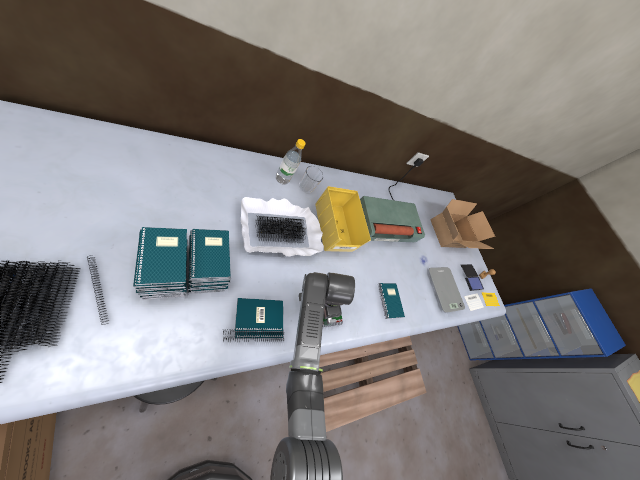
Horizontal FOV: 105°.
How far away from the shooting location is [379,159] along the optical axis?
126.3 cm

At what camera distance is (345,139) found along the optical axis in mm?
1094

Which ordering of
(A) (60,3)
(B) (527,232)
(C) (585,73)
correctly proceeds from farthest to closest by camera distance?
1. (B) (527,232)
2. (C) (585,73)
3. (A) (60,3)

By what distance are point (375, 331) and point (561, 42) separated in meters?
1.218

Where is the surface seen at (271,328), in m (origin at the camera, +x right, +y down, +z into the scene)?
(-0.149, 0.272, 0.751)

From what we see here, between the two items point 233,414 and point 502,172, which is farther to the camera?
point 502,172

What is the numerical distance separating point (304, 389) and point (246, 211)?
0.624 m

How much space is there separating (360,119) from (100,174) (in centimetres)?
92.0

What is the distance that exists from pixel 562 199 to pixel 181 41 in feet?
8.677

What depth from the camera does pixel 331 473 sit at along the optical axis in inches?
15.47

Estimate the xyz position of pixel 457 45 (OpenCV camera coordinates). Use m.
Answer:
(0.450, -0.636, 0.800)

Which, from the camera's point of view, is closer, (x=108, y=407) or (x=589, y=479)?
(x=108, y=407)

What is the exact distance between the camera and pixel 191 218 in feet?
2.636

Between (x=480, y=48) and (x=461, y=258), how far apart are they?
99.1 centimetres

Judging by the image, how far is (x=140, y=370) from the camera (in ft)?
1.945

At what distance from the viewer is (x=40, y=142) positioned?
0.700 metres

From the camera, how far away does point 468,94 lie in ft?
3.234

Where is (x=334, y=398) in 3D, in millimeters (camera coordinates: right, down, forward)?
(82, 891, 1375)

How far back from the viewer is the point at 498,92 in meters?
1.002

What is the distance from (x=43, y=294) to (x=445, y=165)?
1694 millimetres

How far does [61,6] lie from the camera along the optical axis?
1.851 ft

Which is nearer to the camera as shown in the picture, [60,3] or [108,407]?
[60,3]

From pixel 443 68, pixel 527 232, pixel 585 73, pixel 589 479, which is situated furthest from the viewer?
pixel 527 232
